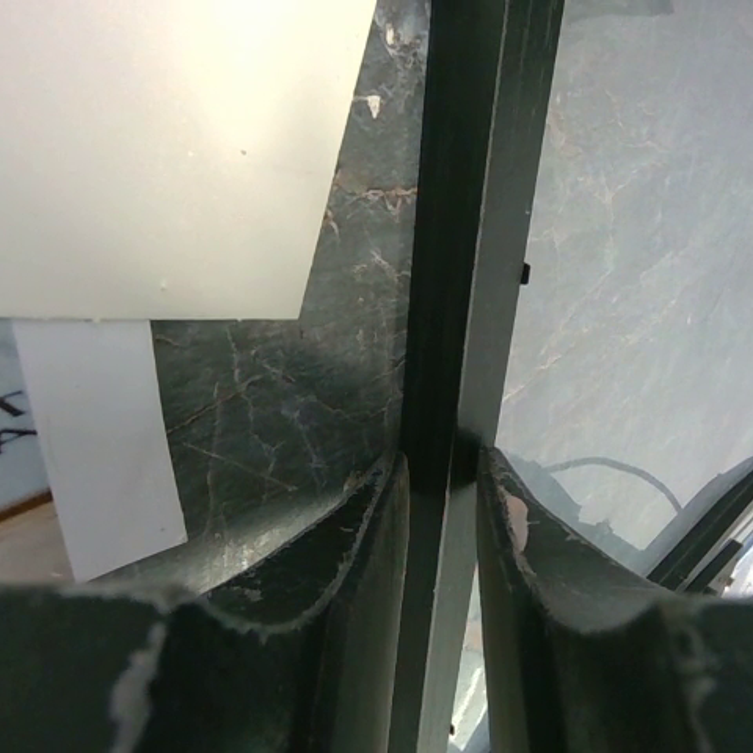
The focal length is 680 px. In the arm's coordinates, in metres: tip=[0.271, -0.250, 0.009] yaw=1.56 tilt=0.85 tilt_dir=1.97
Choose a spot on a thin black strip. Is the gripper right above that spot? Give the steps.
Thin black strip: at (675, 568)
Where the gripper would land: (434, 463)
Offset right in the picture ≈ 0.226 m
Offset up in the picture ≈ -0.232 m
Picture right, in the arm's axes = (cos(yaw), sin(yaw)) = (cos(1.56), sin(1.56)) = (0.011, 1.000)
Picture up, in the arm's axes = (-sin(yaw), cos(yaw)) = (-1.000, 0.011)
Move = offset right * picture right + offset up * picture up = 0.226 * (0.011, 1.000) + (-0.232) * (-1.000, 0.011) = (0.234, 0.223) m
New position = tip + move = (0.271, -0.250) + (0.234, 0.223) = (0.505, -0.027) m
Length of the move = sqrt(0.234^2 + 0.223^2) = 0.323 m
Lined up (within 0.02 m)? 0.323 >= 0.02, so no
